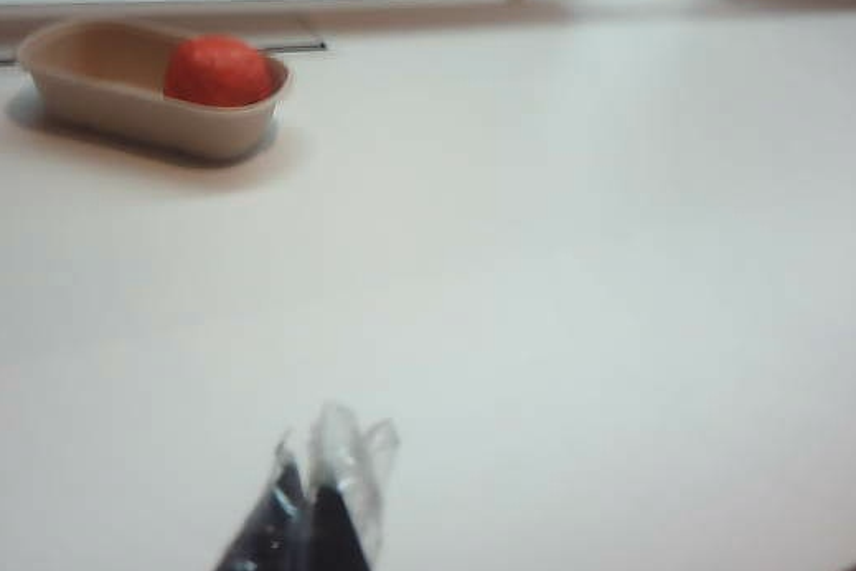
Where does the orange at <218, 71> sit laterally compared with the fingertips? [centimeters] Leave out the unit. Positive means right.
-10.0
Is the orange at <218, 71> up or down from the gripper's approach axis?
down
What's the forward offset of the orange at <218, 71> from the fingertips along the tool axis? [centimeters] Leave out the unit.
40.8
